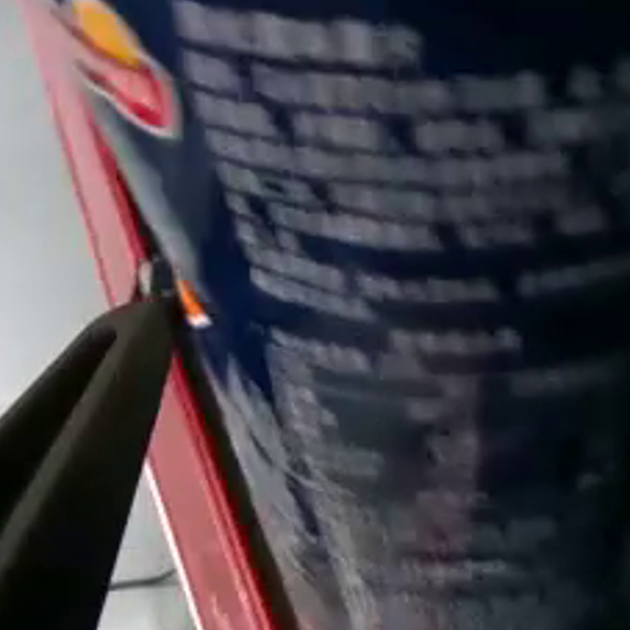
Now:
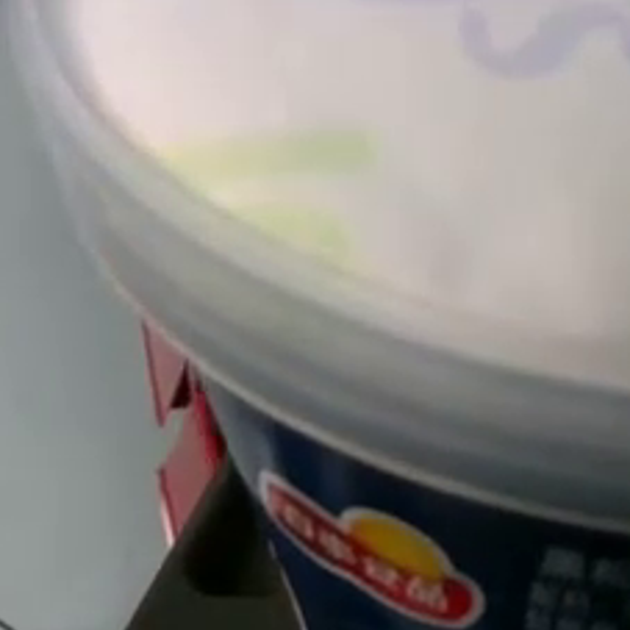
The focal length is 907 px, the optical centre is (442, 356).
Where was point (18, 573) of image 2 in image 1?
hidden
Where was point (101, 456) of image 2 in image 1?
hidden
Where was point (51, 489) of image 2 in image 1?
hidden
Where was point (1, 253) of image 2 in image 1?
out of view
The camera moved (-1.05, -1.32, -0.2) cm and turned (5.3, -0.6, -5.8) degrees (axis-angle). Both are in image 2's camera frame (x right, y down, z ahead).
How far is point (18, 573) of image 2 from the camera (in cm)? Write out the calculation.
Same point in image 1: hidden, so can't triangulate
Depth ≈ 120.9 cm
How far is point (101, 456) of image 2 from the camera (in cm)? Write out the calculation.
Same point in image 1: hidden, so can't triangulate
Depth ≈ 131.4 cm
